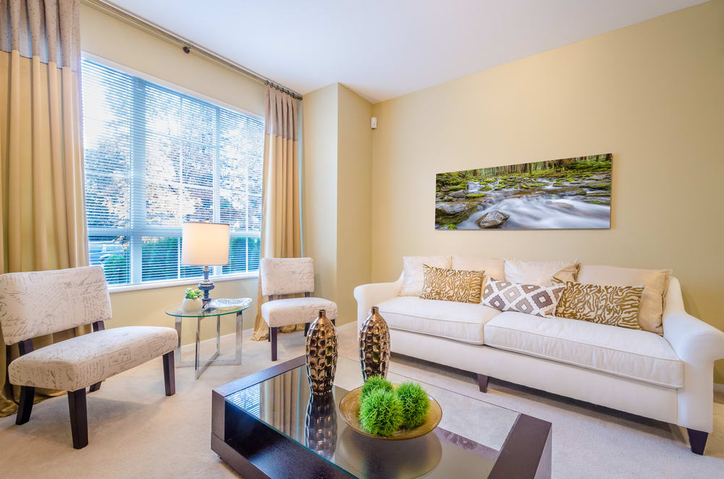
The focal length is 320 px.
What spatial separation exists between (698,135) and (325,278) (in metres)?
3.42

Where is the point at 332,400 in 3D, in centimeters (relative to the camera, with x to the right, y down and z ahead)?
(-13, 73, 144)

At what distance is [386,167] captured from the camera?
4023 millimetres

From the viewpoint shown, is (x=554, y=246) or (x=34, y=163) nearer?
(x=34, y=163)

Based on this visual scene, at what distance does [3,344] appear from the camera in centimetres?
193

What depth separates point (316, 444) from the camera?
1.15 metres

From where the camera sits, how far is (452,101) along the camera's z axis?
348cm

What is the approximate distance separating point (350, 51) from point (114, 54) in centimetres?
193

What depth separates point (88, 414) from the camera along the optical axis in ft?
6.20

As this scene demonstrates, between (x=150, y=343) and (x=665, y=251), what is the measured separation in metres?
3.69

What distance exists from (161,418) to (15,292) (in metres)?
1.06

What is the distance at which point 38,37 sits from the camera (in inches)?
81.6

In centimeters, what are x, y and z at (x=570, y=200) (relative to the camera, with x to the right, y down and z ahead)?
(184, -34, 282)

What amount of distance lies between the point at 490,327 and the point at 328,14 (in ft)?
8.64

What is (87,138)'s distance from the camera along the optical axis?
2434mm

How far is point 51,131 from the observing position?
83.4 inches

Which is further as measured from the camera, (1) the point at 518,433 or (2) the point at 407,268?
(2) the point at 407,268

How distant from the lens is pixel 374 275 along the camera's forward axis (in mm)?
4148

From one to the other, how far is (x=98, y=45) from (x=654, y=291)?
4420 millimetres

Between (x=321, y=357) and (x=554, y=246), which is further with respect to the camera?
(x=554, y=246)

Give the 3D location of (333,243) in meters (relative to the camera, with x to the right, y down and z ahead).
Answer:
(-0.32, 0.05, 3.62)

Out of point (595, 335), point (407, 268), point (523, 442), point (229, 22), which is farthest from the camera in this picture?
point (407, 268)

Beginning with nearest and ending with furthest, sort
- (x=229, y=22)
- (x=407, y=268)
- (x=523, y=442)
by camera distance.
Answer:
1. (x=523, y=442)
2. (x=229, y=22)
3. (x=407, y=268)
